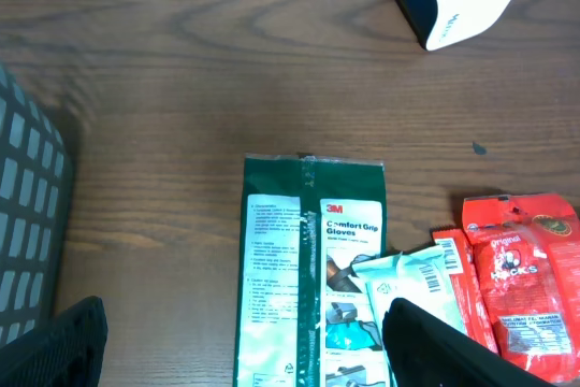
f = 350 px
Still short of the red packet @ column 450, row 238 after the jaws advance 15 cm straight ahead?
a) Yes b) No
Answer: a) Yes
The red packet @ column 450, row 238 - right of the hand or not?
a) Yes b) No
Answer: a) Yes
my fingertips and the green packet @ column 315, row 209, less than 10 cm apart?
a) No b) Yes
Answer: a) No
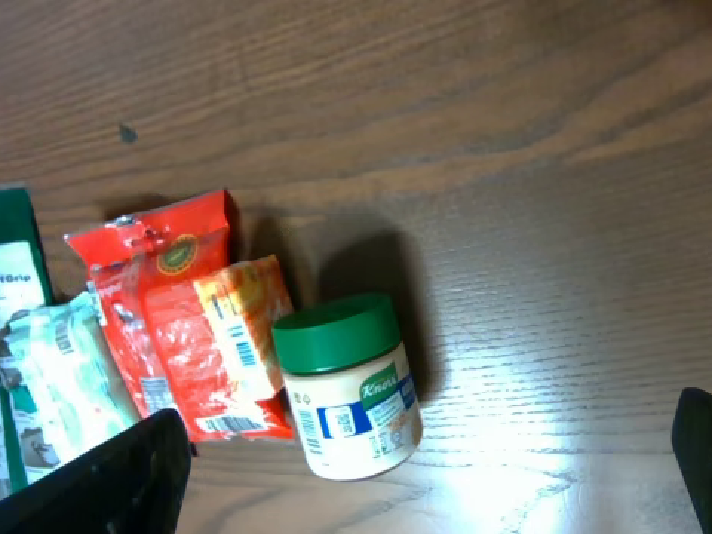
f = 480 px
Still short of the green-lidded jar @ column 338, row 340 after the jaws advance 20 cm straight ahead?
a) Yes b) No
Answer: b) No
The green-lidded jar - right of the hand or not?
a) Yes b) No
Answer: b) No
